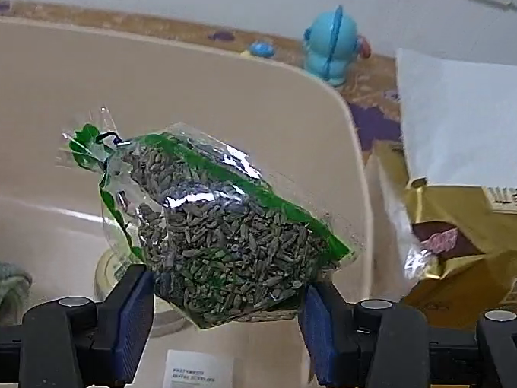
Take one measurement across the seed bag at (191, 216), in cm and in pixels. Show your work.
True size ≈ 3.4 cm
Edge pixels: (148, 268), (245, 154)
Apparent size = √((245 - 148)² + (268 - 154)²) = 150 px
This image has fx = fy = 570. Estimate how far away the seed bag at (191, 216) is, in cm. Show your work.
Depth = focal length · true size / apparent size = 570 · 3.4 / 150 = 12.9 cm
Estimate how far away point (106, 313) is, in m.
0.103
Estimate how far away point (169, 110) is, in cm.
29.0
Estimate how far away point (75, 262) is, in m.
0.301
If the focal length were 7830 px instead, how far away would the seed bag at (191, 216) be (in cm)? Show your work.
Depth = focal length · true size / apparent size = 7830 · 3.4 / 150 = 177.5 cm
